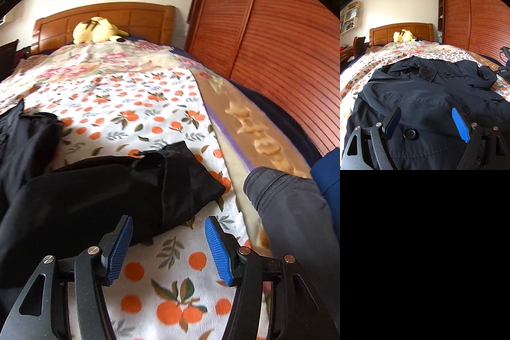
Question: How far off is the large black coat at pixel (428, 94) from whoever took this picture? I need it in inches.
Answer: 8.2

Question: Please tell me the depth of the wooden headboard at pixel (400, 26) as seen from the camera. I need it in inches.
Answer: 48.8

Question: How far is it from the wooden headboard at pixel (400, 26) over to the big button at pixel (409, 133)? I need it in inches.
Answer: 68.6

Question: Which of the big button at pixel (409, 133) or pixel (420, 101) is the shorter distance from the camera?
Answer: big button at pixel (409, 133)

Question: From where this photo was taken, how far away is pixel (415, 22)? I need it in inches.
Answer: 51.1

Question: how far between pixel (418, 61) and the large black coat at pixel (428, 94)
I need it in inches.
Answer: 9.9

